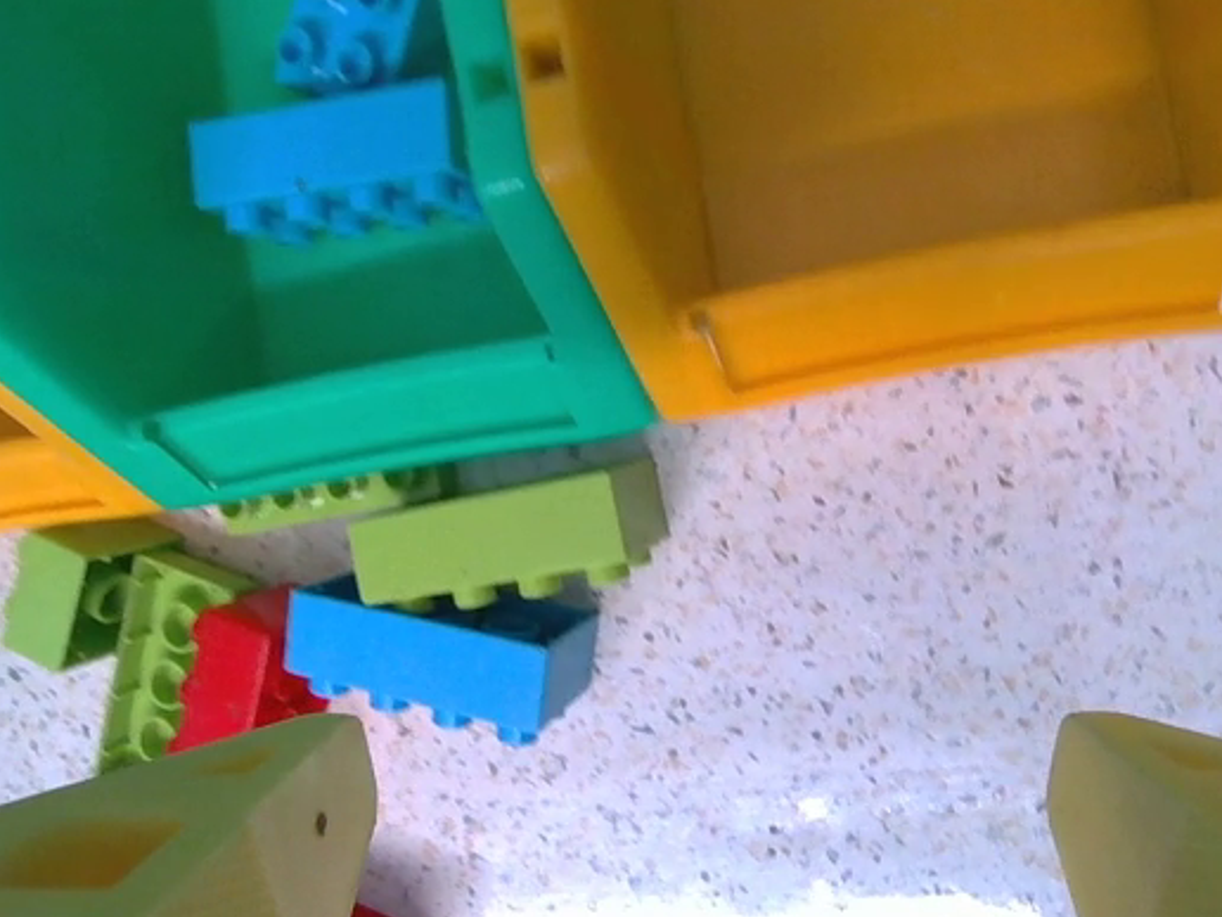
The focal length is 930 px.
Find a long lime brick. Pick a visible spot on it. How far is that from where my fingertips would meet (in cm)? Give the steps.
Where the fingertips would meet: pixel (708, 759), depth: about 9.3 cm
Long lime brick: pixel (507, 529), depth: about 19.6 cm
Forward = object depth - fingertip depth = 19.6 - 9.3 = 10.3 cm
Right of the fingertips: about -4.1 cm
Down from the fingertips: about -1.0 cm
Straight-line distance = sqrt(forward^2 + right^2 + down^2) = sqrt(10.3^2 + (-4.1)^2 + (-1.0)^2) = 11.1 cm
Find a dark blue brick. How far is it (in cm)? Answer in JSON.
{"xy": [441, 655], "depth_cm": 20.1}
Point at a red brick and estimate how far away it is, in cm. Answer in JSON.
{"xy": [230, 664], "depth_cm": 21.4}
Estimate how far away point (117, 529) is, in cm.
24.1
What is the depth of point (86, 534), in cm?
23.5
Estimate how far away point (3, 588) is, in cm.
27.0
